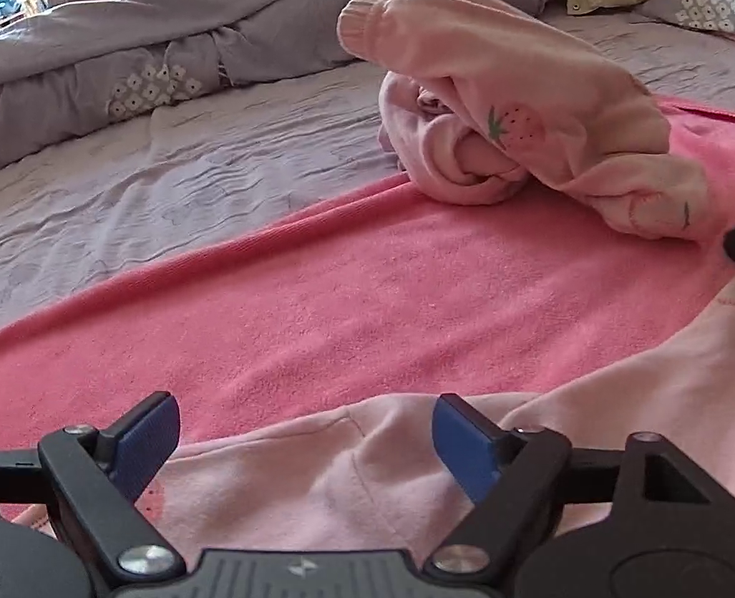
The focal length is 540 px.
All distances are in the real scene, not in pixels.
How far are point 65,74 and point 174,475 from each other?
67.2 centimetres

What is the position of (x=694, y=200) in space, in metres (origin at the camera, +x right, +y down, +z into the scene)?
(0.167, -0.047, 0.232)

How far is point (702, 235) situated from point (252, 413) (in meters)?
0.236

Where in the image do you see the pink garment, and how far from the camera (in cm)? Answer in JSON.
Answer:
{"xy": [626, 420], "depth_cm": 15.6}

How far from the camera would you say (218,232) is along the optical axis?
0.348 meters

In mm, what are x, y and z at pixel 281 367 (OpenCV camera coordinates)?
(-36, 29, 221)

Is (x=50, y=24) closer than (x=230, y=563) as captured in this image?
No

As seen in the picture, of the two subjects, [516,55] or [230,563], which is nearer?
[230,563]

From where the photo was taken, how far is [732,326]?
18.4 cm

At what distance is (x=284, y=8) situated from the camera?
67.5cm

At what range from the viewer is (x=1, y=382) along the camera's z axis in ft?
0.760

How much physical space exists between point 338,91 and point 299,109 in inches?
2.65

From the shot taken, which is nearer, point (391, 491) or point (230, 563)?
point (230, 563)

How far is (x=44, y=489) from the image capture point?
3.36 inches

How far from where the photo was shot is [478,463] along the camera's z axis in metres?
0.113

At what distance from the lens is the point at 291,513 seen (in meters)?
0.151

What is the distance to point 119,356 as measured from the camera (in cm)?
24.1

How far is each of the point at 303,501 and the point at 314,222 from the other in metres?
0.193
